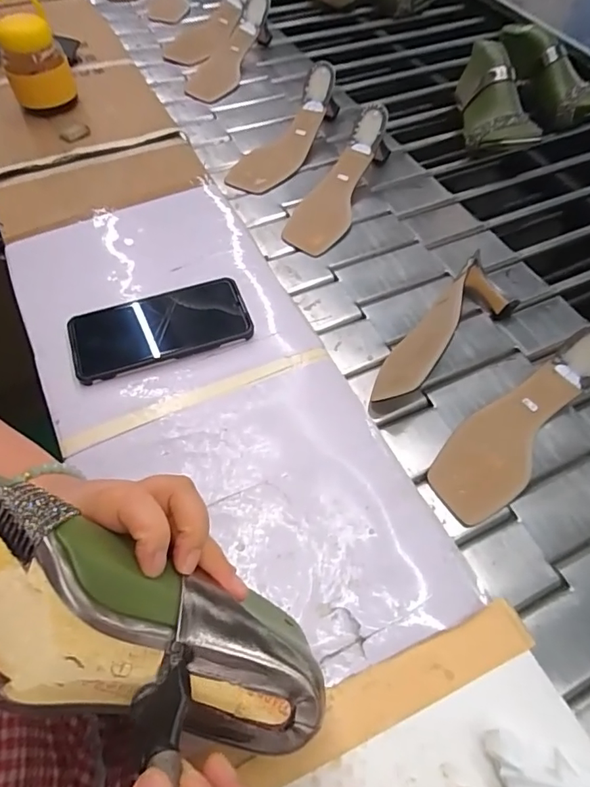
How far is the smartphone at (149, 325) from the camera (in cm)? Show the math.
Edges: (71, 353), (245, 305)
Physical size across the view ≈ 17.1 cm
Size in the image = √((245 - 71)² + (353 - 305)²) = 180 px
Focal length ≈ 490 px
Depth = focal length × physical size / size in the image = 490 × 17.1 / 180 = 46.5 cm
